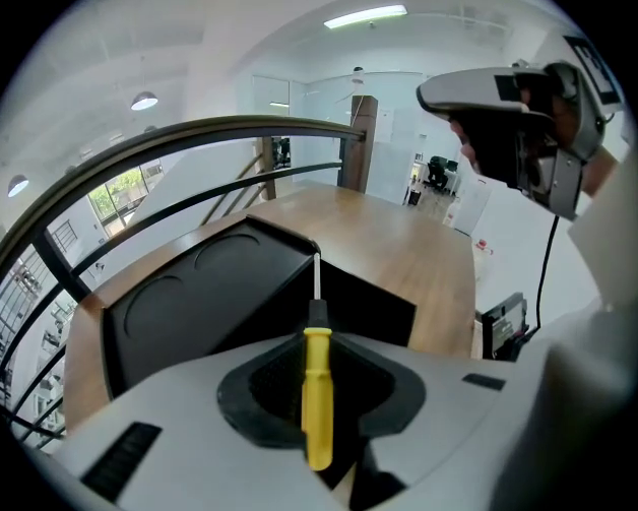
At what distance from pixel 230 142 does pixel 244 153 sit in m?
0.24

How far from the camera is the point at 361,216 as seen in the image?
432 mm

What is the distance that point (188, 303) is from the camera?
0.12 m

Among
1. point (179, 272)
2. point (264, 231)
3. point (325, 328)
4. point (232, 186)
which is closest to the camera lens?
point (325, 328)

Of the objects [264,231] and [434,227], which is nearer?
[264,231]

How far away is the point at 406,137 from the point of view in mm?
2028

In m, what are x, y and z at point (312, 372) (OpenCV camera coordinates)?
(-0.004, 0.079, 0.089)

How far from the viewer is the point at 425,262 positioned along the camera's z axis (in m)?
0.29

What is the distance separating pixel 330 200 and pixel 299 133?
0.39m

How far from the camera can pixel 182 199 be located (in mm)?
395

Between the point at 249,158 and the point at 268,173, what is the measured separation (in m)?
1.66

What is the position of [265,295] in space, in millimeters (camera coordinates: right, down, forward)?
(-50, 37, 136)

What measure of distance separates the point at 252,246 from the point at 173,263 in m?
0.11

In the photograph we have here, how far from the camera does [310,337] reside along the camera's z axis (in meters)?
0.10

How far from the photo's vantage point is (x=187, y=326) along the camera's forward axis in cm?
10.3

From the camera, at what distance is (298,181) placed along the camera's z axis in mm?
3558

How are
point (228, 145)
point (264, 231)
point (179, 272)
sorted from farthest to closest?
point (228, 145) > point (264, 231) > point (179, 272)

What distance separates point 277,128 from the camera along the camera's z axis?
496 mm

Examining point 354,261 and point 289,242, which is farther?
point 354,261

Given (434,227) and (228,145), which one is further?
(228,145)

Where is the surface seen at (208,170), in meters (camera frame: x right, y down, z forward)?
(-1.350, -1.058, 1.490)

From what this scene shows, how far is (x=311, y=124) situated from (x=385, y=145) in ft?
8.37

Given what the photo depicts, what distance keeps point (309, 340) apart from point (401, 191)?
3.20 meters
